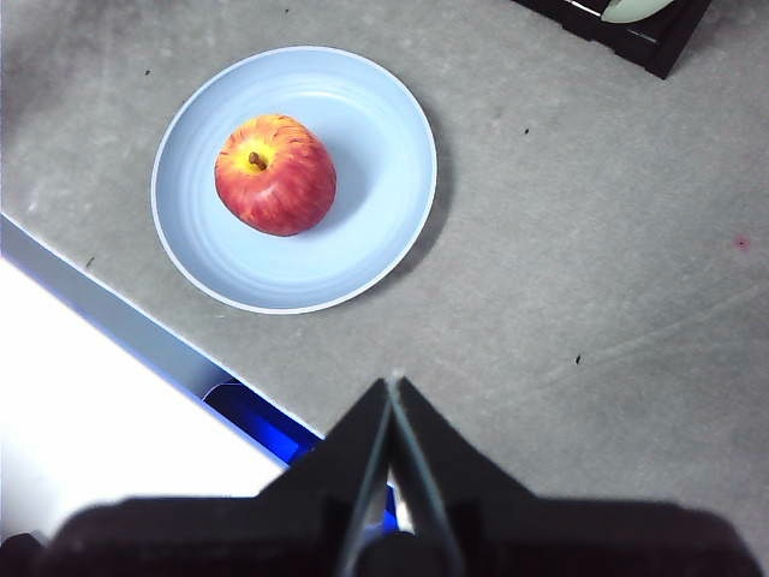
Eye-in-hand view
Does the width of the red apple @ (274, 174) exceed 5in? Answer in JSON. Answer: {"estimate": false}
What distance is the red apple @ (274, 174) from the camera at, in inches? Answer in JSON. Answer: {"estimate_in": 12.7}
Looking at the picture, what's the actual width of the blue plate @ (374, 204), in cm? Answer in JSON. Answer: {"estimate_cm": 19.4}
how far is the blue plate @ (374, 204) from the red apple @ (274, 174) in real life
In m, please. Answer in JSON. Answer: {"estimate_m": 0.079}
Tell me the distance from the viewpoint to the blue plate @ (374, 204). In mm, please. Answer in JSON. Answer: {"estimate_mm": 377}
